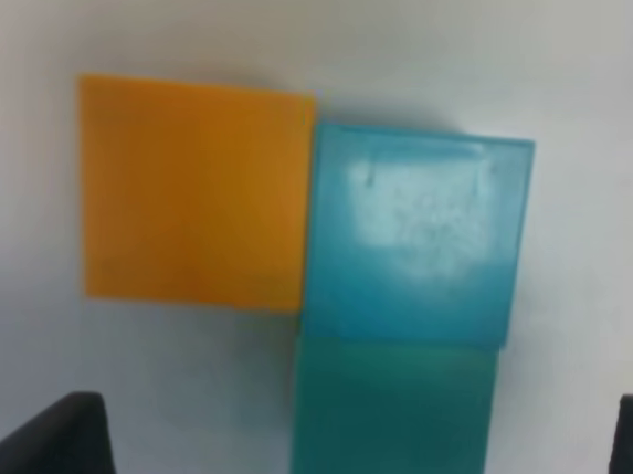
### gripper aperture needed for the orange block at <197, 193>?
0.039 m

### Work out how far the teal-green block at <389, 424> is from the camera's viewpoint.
0.132 m

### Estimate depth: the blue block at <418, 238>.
0.123 m

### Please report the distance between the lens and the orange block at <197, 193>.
0.118 m

